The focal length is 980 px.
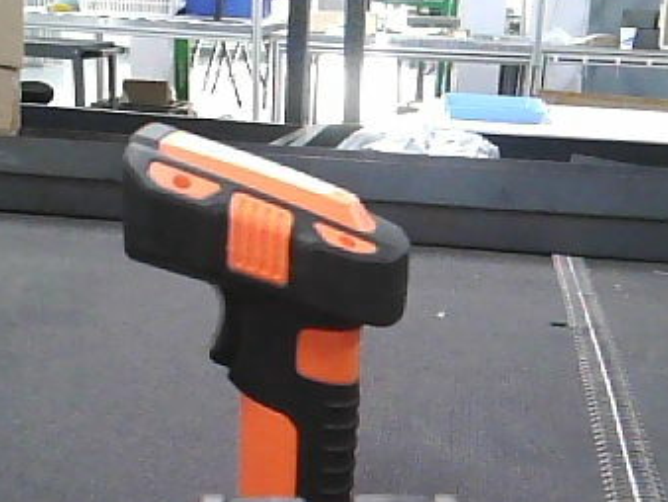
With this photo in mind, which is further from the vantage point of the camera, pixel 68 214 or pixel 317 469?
pixel 68 214

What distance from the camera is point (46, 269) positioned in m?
0.817

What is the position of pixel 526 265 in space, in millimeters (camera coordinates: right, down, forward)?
(175, 14, 890)

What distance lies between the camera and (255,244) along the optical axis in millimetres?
328

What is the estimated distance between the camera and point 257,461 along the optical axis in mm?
363

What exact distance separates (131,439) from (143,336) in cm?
16.1

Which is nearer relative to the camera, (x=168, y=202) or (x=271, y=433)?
(x=168, y=202)

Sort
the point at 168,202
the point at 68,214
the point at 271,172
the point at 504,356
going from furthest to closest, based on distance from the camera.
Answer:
the point at 68,214 > the point at 504,356 > the point at 271,172 > the point at 168,202

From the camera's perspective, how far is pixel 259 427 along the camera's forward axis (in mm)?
359

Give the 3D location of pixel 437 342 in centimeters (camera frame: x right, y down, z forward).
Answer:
(7.2, 6.4, 68.1)

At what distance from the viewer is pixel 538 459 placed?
20.23 inches

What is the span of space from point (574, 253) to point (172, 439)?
20.61 inches

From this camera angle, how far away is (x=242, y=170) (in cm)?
34.2

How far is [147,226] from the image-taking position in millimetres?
326

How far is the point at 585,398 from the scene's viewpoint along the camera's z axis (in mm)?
599

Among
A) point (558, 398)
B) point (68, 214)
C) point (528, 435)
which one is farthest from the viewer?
point (68, 214)

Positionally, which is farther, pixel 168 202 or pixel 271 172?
pixel 271 172

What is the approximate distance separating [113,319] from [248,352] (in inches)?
14.69

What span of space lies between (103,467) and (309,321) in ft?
0.639

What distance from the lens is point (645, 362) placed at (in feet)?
2.162

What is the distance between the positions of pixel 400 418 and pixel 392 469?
0.208ft

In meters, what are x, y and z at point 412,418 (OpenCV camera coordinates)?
(0.045, 0.097, 0.561)

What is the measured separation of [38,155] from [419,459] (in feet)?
2.039
